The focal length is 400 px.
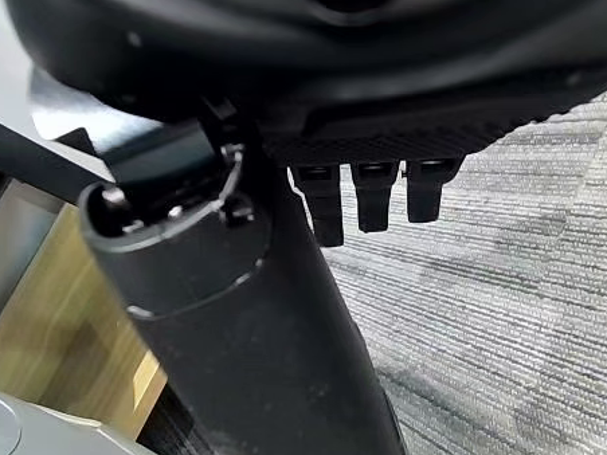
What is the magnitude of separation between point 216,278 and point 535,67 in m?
0.053

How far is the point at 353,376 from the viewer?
85 mm

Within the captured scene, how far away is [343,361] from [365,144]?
44 millimetres

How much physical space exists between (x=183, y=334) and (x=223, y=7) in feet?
0.160

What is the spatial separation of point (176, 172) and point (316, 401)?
2.02 inches

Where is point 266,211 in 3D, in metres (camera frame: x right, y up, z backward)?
(-0.006, 0.003, -0.065)

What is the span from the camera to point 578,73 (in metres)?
0.052

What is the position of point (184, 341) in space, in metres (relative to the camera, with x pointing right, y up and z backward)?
(-0.020, -0.020, -0.069)

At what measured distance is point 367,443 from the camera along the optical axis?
90mm

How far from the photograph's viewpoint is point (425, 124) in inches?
2.42

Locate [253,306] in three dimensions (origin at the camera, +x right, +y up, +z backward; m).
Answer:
(-0.008, -0.013, -0.068)

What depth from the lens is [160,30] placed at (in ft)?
0.163

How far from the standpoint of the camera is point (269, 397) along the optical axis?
0.077 m

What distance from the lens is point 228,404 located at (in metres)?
0.076

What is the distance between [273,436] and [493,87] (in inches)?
2.91

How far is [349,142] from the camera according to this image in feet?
0.224

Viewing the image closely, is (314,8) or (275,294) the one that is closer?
(314,8)

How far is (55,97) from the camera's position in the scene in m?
0.060

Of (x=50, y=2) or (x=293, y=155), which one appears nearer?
(x=50, y=2)

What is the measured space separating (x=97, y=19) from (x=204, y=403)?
0.063 m

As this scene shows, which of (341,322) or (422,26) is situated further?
(341,322)
